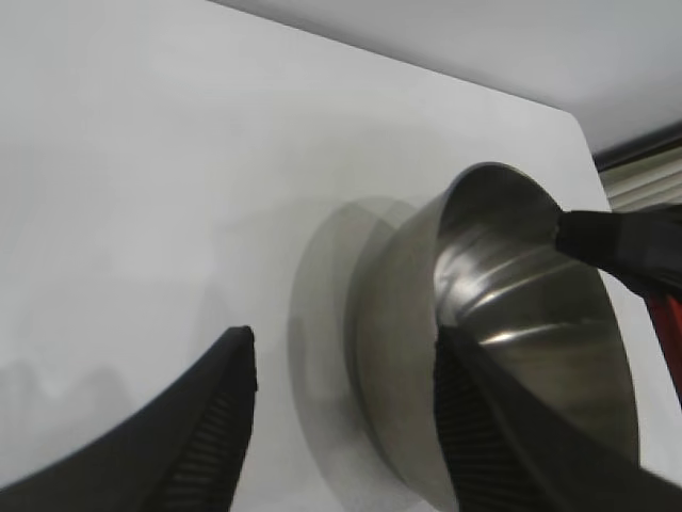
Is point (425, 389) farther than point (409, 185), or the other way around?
point (409, 185)

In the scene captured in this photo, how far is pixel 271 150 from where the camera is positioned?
336 millimetres

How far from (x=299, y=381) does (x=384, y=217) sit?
141 mm

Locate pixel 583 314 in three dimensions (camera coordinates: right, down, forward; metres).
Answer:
(0.155, 0.048, 0.364)

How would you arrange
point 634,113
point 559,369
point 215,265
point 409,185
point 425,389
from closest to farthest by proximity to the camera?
point 425,389
point 215,265
point 559,369
point 409,185
point 634,113

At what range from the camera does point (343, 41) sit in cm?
43.2

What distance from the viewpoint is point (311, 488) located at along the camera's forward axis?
0.28 metres

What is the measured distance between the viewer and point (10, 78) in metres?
0.24

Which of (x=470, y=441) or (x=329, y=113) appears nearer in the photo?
(x=470, y=441)

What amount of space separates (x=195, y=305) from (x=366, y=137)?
19.7 cm

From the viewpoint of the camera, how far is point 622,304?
0.60 m

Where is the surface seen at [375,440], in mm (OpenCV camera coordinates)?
(16, 114, 317)

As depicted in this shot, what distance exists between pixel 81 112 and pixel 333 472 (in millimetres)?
217

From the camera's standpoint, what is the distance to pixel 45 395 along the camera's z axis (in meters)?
0.21

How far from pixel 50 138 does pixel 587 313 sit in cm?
32.4

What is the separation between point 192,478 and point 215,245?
216 millimetres

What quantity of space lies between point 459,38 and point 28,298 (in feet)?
1.27

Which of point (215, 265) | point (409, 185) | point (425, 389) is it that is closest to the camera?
point (425, 389)

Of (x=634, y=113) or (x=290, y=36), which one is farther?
(x=634, y=113)

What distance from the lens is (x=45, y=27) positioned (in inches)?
10.13

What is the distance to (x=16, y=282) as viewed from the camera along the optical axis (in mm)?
214

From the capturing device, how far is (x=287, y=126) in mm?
354

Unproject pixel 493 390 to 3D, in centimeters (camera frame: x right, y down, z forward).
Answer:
(2.4, 2.5, 9.2)
